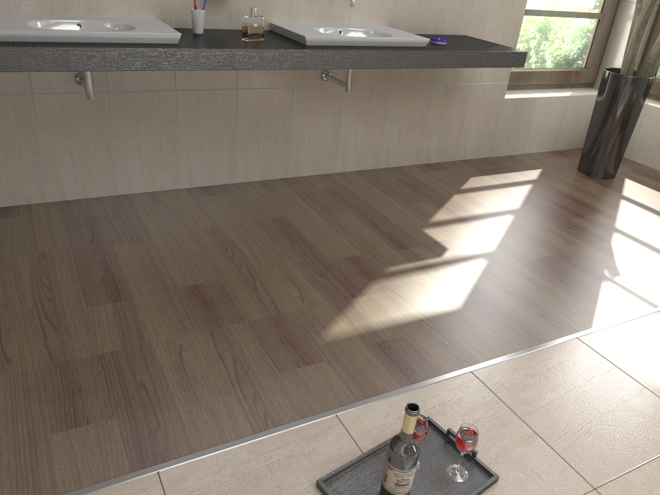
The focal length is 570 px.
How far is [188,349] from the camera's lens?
1820 millimetres

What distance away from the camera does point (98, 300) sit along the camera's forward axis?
6.60 feet

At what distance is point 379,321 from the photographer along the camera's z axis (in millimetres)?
2051

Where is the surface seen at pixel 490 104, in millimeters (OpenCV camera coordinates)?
(1026, -918, 3660)

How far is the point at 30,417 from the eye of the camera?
1517mm

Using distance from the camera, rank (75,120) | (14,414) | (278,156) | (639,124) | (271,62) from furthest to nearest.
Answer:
(639,124), (278,156), (75,120), (271,62), (14,414)

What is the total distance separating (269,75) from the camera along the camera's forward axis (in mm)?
2874

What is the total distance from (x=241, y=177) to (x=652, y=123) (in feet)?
9.49

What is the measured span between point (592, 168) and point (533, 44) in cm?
93

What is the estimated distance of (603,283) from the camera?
246 cm

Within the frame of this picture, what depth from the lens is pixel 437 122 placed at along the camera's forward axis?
3.53 meters

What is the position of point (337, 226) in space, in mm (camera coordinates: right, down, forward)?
(35, -99, 2713)

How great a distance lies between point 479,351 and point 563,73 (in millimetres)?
2892

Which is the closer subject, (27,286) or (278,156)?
(27,286)

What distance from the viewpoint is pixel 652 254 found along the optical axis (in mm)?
2764

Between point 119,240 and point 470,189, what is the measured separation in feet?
6.38

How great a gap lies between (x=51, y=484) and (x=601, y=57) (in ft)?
14.2

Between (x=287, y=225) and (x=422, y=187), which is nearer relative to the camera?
(x=287, y=225)

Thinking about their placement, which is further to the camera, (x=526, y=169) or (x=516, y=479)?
(x=526, y=169)

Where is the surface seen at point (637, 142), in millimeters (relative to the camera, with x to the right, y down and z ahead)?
(2192, -746, 4072)

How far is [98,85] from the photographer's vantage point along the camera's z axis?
253 centimetres

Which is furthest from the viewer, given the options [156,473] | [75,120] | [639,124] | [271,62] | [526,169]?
[639,124]

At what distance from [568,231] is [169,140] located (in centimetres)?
205
